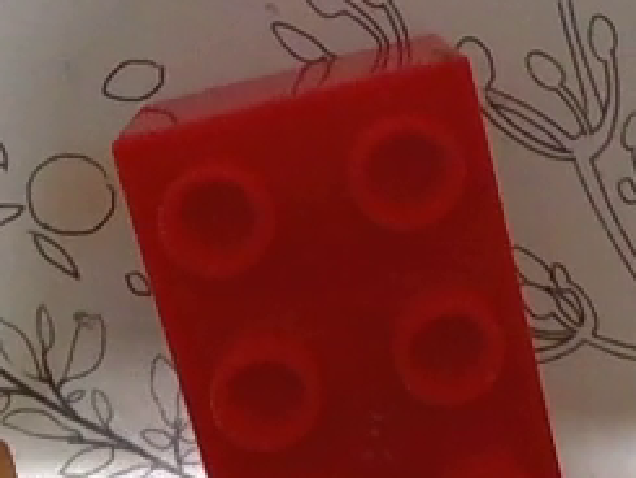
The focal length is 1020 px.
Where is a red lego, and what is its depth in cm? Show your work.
Location: (367, 372)
Edge pixels: (199, 446), (536, 362)
Apparent size = √((536 − 199)² + (446 − 362)²) = 347 px
True size ≈ 3.1 cm
Depth = focal length × true size ÷ apparent size = 1020 × 3.1 ÷ 347 = 9.1 cm
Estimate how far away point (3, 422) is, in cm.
10.9
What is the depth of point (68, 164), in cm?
10.5
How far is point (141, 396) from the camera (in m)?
0.11
